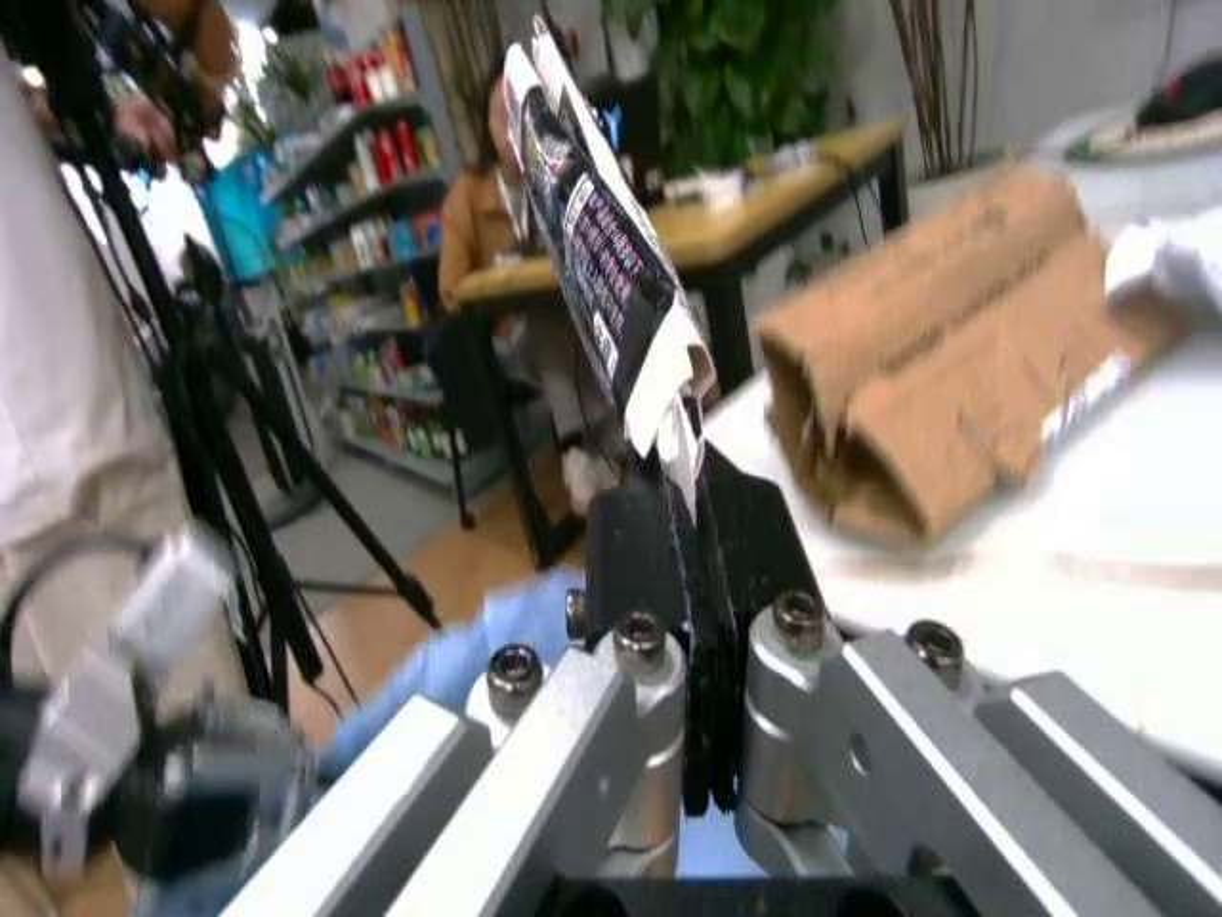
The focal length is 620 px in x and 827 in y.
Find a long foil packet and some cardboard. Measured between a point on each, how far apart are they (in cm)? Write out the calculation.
Long foil packet: pixel (621, 287), depth ≈ 13.9 cm
Cardboard: pixel (930, 367), depth ≈ 29.1 cm
Difference in the image plane ≈ 15.0 cm
Depth difference = 29.1 - 13.9 = 15.2 cm
Total distance = sqrt(difference in the image plane^2 + depth difference^2) = sqrt(15.0^2 + 15.2^2) = 21.4 cm
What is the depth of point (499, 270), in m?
1.83
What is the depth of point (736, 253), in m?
1.13
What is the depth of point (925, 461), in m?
0.26
